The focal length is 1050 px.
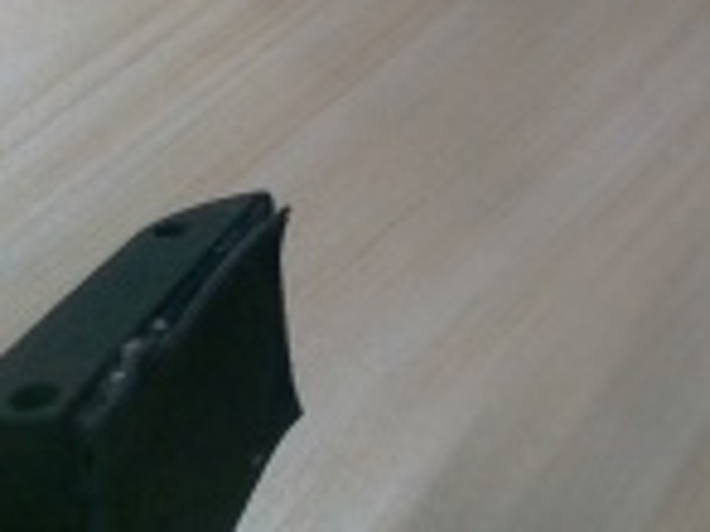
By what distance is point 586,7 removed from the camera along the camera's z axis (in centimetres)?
19.7

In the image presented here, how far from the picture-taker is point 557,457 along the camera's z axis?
0.466 ft

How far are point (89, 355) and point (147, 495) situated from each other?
0.010 metres

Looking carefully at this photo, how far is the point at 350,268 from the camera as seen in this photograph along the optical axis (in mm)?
161

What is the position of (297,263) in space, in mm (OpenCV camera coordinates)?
(-8, -1, 161)

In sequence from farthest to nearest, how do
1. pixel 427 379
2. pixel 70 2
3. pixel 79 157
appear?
pixel 70 2
pixel 79 157
pixel 427 379

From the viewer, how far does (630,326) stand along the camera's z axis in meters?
0.154

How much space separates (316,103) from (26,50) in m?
0.049

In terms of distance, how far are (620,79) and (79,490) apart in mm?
141

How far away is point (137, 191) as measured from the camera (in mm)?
170

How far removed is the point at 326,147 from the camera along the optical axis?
0.175m

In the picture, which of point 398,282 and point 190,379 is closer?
point 190,379

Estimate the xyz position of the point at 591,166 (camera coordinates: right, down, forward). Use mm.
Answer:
(40, -17, 172)

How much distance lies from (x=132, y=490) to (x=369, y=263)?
9.0 centimetres

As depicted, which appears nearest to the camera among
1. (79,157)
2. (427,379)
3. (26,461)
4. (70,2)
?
(26,461)

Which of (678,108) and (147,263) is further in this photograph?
(678,108)

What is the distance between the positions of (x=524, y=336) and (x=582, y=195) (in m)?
0.030

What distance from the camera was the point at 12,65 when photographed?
0.185 m

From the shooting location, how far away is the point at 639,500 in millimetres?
138

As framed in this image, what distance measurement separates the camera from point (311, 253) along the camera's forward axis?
163 millimetres

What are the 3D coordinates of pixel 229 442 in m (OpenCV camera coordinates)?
(-0.009, 0.014, 0.088)

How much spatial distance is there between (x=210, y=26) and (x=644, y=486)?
0.110 m

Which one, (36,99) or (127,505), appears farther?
(36,99)
